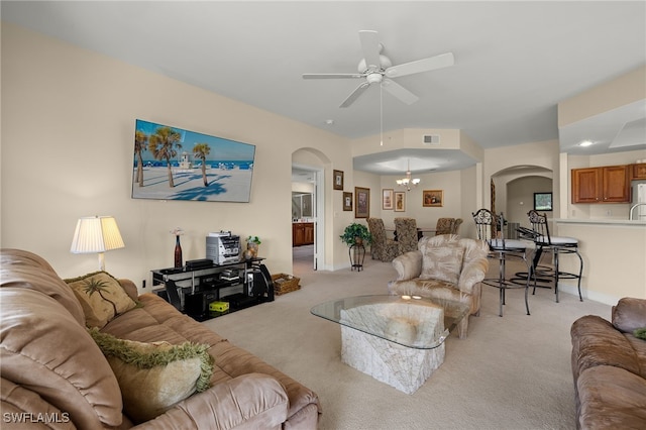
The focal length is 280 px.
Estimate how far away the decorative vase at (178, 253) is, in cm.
323.4
